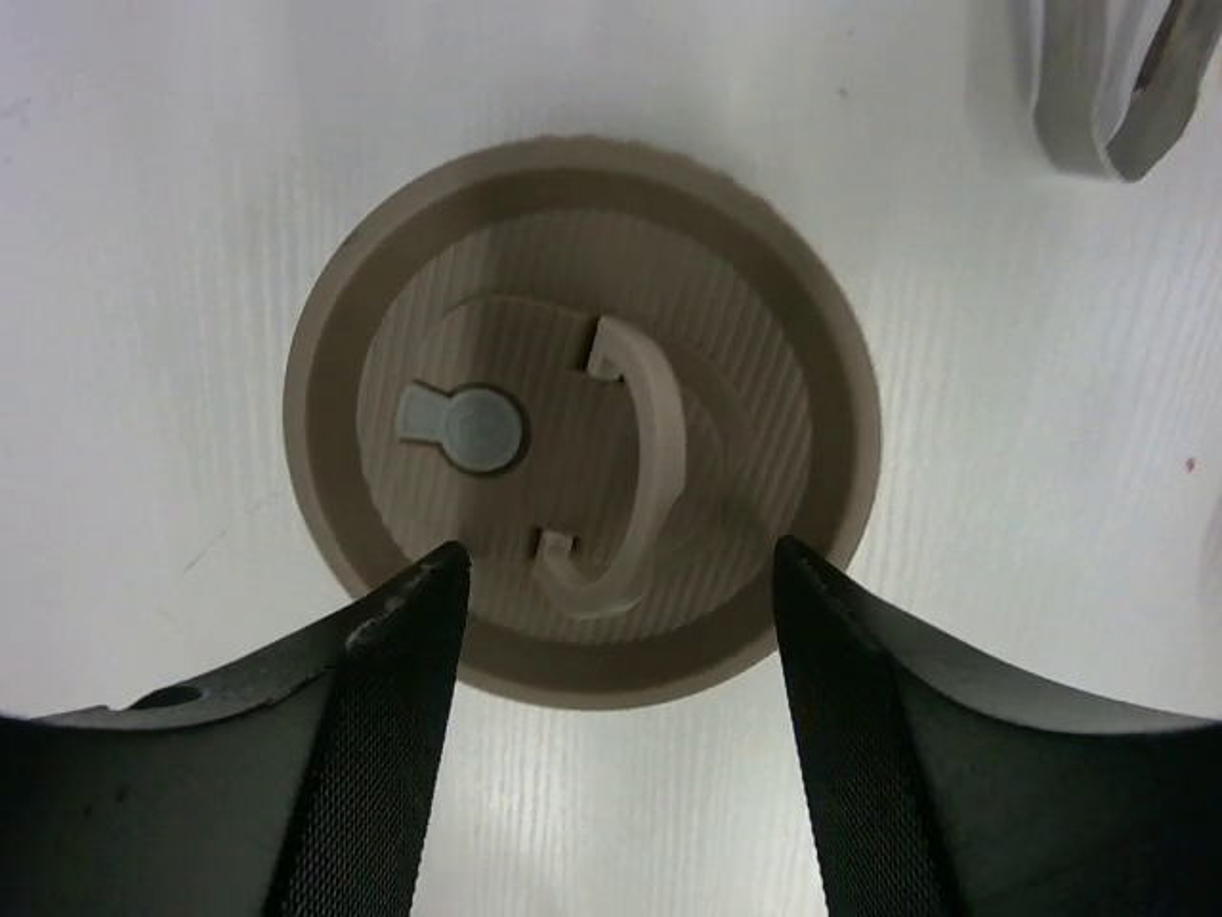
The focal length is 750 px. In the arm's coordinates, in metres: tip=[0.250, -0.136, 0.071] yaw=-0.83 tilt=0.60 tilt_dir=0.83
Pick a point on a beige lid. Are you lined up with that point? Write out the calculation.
Beige lid: at (468, 295)
Where the gripper would land, going straight down: (613, 554)
Gap right in the picture ≈ -0.028 m
Gap up in the picture ≈ 0.050 m
Picture right, in the arm's axes = (cos(yaw), sin(yaw)) = (cos(-0.83), sin(-0.83)) = (0.675, -0.738)
Picture up, in the arm's axes = (-sin(yaw), cos(yaw)) = (0.738, 0.675)
Move = gap right · picture right + gap up · picture up = -0.028 · (0.675, -0.738) + 0.050 · (0.738, 0.675) = (0.018, 0.054) m
Goal = tip + move = (0.250, -0.136) + (0.018, 0.054) = (0.268, -0.082) m
Distance to move = √(0.018² + 0.054²) = 0.057 m
Lined up (within 0.02 m)? 0.057 ≥ 0.02, so no
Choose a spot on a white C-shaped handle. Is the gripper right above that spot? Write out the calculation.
White C-shaped handle: at (625, 354)
Where the gripper would land, going straight down: (613, 554)
Gap right in the picture ≈ 0.002 m
Gap up in the picture ≈ 0.040 m
Picture right, in the arm's axes = (cos(yaw), sin(yaw)) = (cos(-0.83), sin(-0.83)) = (0.675, -0.738)
Picture up, in the arm's axes = (-sin(yaw), cos(yaw)) = (0.738, 0.675)
Move = gap right · picture right + gap up · picture up = 0.002 · (0.675, -0.738) + 0.040 · (0.738, 0.675) = (0.031, 0.026) m
Goal = tip + move = (0.250, -0.136) + (0.031, 0.026) = (0.281, -0.110) m
Distance to move = √(0.031² + 0.026²) = 0.040 m
Lined up (within 0.02 m)? 0.040 ≥ 0.02, so no
